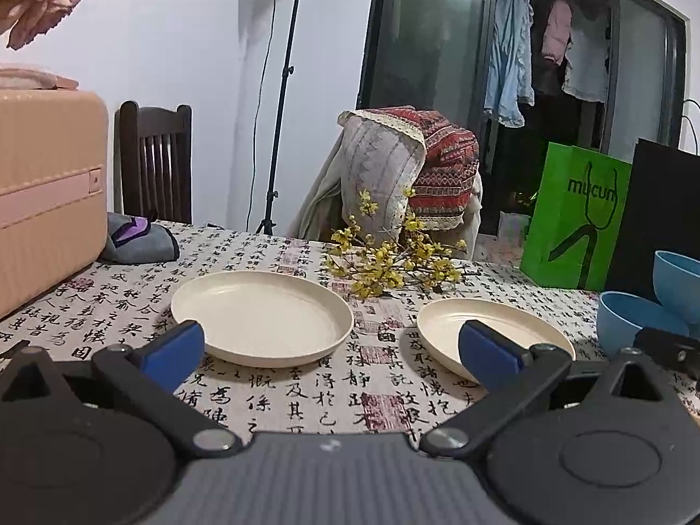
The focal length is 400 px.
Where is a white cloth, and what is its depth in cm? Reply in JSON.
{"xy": [586, 77], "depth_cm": 262.1}
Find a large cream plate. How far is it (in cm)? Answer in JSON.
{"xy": [257, 318], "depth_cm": 45.3}
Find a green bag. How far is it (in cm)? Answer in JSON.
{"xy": [575, 224], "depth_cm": 66.3}
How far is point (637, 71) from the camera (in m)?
2.024
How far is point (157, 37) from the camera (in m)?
0.907
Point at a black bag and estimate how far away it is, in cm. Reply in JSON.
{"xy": [676, 215], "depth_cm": 58.5}
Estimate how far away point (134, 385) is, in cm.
7.5
